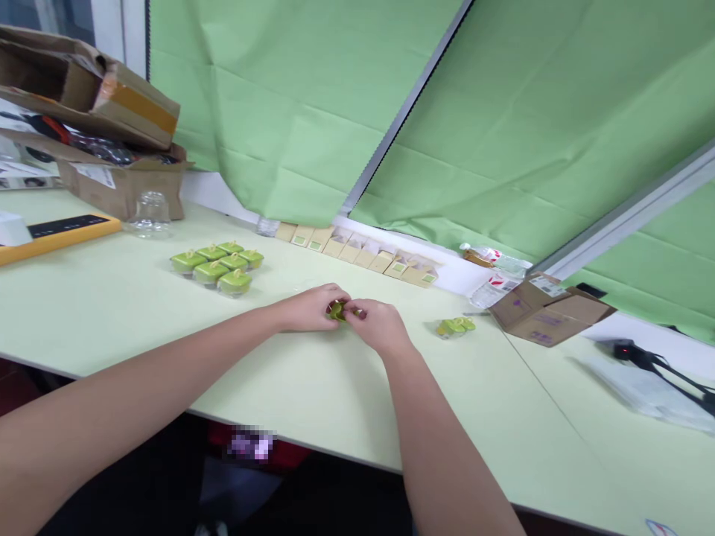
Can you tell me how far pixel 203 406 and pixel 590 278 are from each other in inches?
44.93

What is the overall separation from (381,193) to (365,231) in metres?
0.169

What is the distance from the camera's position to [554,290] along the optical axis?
0.644 metres

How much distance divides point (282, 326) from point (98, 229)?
0.423 meters

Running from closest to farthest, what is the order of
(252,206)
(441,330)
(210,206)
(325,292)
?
1. (325,292)
2. (441,330)
3. (252,206)
4. (210,206)

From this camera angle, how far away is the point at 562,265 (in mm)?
813

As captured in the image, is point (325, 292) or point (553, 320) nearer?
point (325, 292)

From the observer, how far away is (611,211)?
0.719 meters

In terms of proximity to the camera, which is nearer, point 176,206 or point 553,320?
point 176,206

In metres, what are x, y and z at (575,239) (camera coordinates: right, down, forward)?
(0.690, -0.121, 0.781)

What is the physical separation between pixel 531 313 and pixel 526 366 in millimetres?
180

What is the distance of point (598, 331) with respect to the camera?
2.851 feet

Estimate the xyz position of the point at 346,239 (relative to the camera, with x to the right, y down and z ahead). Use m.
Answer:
(-0.033, -0.117, 0.713)

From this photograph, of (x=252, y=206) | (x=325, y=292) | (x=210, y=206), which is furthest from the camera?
(x=210, y=206)

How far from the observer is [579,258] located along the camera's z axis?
0.796m

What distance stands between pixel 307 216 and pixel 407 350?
1.639 feet

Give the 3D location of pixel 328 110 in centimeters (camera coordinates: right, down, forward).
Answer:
(-6.8, -48.7, 53.9)

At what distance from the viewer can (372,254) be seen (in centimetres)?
71.5

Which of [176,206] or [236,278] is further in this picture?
[176,206]

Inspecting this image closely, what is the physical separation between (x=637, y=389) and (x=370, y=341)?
2.486 ft

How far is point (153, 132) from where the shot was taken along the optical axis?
1.474 ft

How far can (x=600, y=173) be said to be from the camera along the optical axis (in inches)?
25.52

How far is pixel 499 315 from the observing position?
722mm
